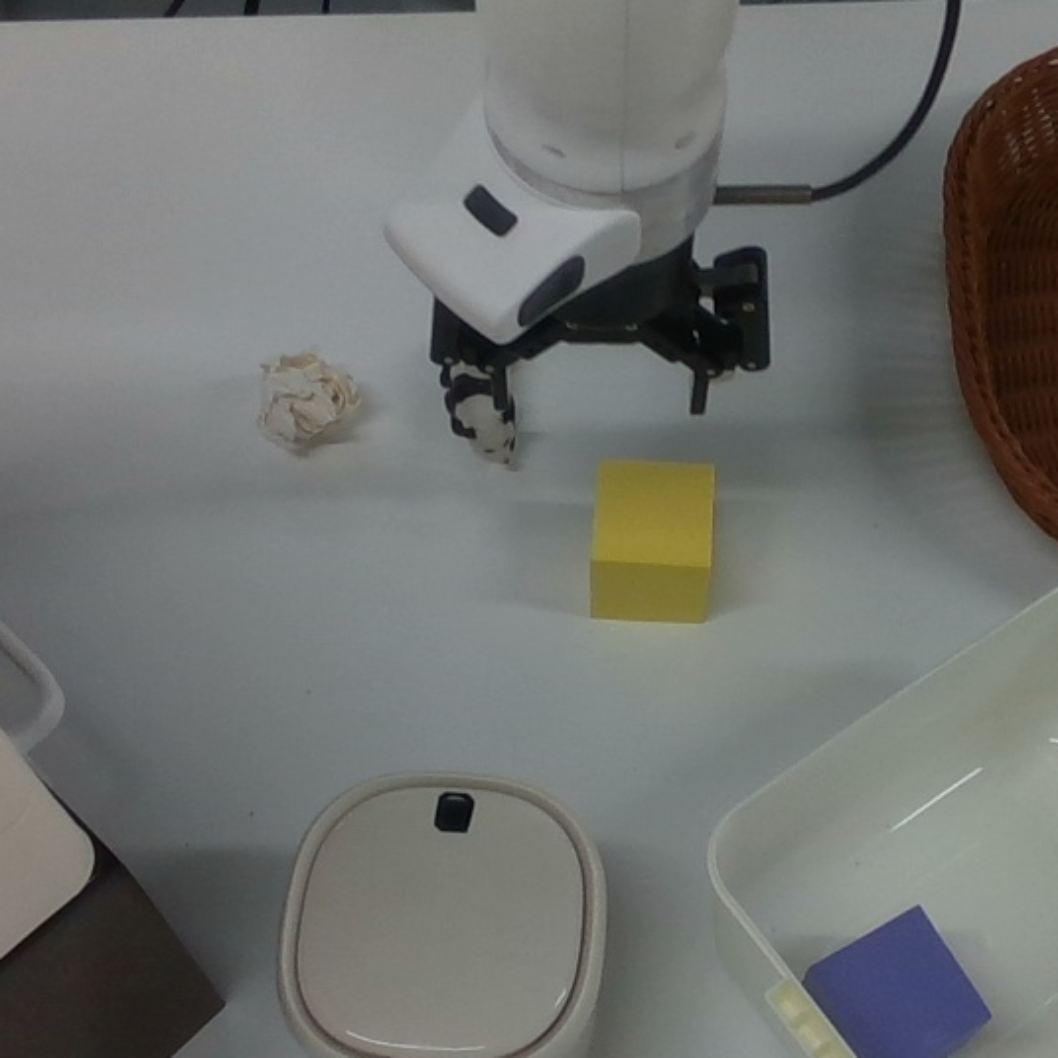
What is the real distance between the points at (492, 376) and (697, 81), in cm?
24.2
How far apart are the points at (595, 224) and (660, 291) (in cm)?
8.4
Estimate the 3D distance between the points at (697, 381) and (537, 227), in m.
0.192
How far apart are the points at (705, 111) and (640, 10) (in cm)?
7.7
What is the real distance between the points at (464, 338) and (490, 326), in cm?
15.3
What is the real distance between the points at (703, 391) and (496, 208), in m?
0.203
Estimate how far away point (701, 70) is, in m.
0.581
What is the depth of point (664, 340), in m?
0.763
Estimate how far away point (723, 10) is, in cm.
56.6
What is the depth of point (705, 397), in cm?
82.8
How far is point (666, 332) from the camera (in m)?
0.760
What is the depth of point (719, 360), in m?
0.791
